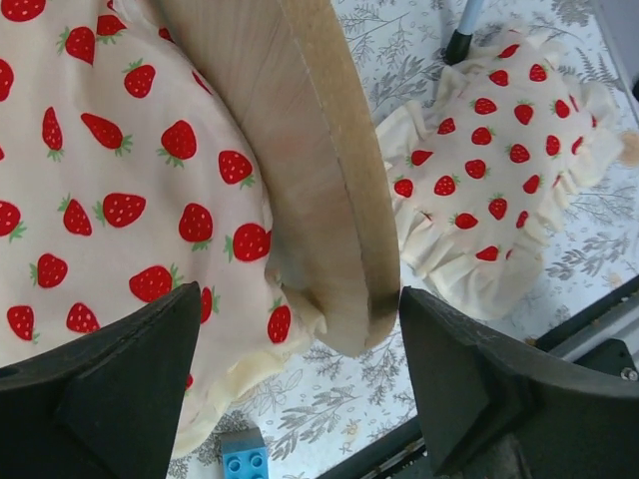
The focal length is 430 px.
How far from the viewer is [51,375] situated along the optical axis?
0.227 ft

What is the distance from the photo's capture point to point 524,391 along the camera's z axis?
67mm

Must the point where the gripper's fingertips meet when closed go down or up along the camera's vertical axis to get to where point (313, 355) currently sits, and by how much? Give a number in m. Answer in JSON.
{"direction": "down", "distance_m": 0.078}

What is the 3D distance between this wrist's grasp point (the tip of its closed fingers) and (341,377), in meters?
0.24

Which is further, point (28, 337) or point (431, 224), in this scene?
point (431, 224)

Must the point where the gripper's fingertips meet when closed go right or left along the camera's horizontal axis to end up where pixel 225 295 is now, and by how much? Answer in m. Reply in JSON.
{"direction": "left", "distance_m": 0.030}

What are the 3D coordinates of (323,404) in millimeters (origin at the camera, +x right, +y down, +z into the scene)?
(3, 140, 362)

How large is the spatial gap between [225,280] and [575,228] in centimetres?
40.3

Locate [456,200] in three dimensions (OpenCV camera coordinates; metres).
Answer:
(0.110, -0.032, 0.348)

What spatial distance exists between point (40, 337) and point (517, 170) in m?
0.34

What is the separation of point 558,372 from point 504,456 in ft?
0.06

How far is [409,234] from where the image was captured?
37.0 centimetres

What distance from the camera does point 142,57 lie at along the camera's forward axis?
18.4cm

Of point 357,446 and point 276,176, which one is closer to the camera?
point 276,176

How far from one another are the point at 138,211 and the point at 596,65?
0.49 meters

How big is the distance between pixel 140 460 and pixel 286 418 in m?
0.28

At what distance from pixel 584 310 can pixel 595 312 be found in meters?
0.01

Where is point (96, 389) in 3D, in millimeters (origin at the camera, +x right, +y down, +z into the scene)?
(-40, 27, 75)

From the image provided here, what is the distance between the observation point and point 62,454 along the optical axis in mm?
65

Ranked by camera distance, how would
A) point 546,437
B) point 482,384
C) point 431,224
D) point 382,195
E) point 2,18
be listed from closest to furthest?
point 546,437, point 482,384, point 382,195, point 2,18, point 431,224

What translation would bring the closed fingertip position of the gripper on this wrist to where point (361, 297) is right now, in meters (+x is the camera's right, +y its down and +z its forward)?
(0.021, -0.001, -0.004)

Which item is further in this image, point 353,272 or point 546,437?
point 353,272

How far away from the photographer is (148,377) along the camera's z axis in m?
0.10

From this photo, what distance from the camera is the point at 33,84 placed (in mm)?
173

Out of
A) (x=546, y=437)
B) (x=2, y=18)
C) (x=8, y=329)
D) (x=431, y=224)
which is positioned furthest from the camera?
(x=431, y=224)

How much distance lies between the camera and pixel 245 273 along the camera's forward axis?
164 millimetres

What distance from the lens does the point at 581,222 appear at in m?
0.44
